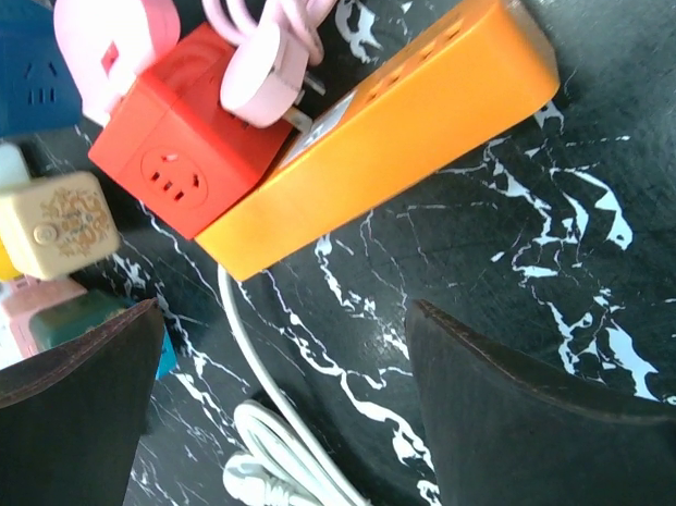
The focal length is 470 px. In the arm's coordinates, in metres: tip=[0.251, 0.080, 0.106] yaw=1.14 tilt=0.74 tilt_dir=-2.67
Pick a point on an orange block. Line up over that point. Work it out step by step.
Orange block: at (177, 151)
Going straight down, the gripper lands at: (402, 219)
Error right in the picture ≈ -0.070 m
Error up in the picture ≈ 0.036 m
Picture right, in the arm's axes = (cos(yaw), sin(yaw)) = (cos(1.14), sin(1.14)) = (0.418, 0.909)
Picture up, in the arm's axes = (-sin(yaw), cos(yaw)) = (-0.909, 0.418)
Move = error right × picture right + error up × picture up = -0.070 × (0.418, 0.909) + 0.036 × (-0.909, 0.418) = (-0.062, -0.049) m
New position = tip + move = (0.251, 0.080) + (-0.062, -0.049) = (0.189, 0.031) m
Length of the move = √((-0.062)² + (-0.049)²) = 0.079 m
Lined up before the move (within 0.02 m)? 0.079 ≥ 0.02, so no
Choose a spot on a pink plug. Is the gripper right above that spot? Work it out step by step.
Pink plug: at (117, 21)
Going straight down, the gripper lands at: (402, 219)
Error right in the picture ≈ -0.105 m
Error up in the picture ≈ 0.084 m
Picture right, in the arm's axes = (cos(yaw), sin(yaw)) = (cos(1.14), sin(1.14)) = (0.418, 0.909)
Picture up, in the arm's axes = (-sin(yaw), cos(yaw)) = (-0.909, 0.418)
Move = error right × picture right + error up × picture up = -0.105 × (0.418, 0.909) + 0.084 × (-0.909, 0.418) = (-0.120, -0.060) m
New position = tip + move = (0.251, 0.080) + (-0.120, -0.060) = (0.131, 0.020) m
Length of the move = √((-0.120)² + (-0.060)²) = 0.134 m
Lined up (within 0.02 m)? 0.134 ≥ 0.02, so no
